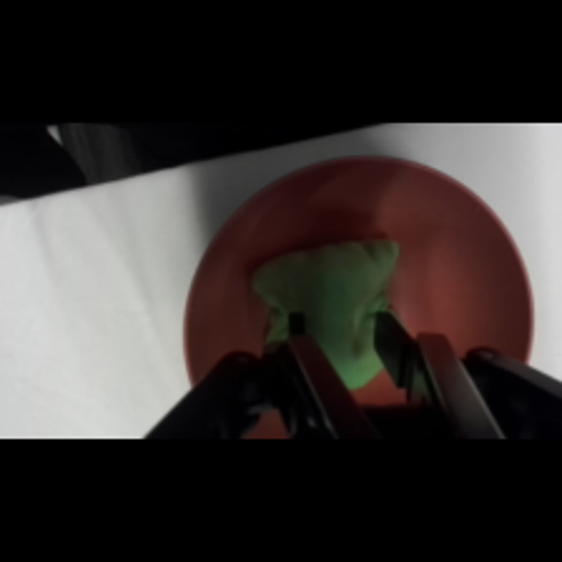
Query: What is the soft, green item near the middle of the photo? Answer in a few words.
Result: A piece of green cloth
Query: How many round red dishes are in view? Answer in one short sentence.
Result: There is one round red dish.
Query: Work out how far pixel <237, 171> is from the camera's viewpoint. [inches]
Result: 7.6
Query: Looking at this photo, what's the depth of pixel <462, 272>? [inches]
Result: 7.1
Query: how far is pixel <86, 327> from the pink bowl at <440, 239> in real life
[inches]
Result: 9.1
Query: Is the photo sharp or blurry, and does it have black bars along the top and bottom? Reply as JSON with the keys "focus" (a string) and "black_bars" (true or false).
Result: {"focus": "blurry", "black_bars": true}
Query: Depth estimate for the pink bowl at <440, 239>, please. [inches]
Result: 7.1
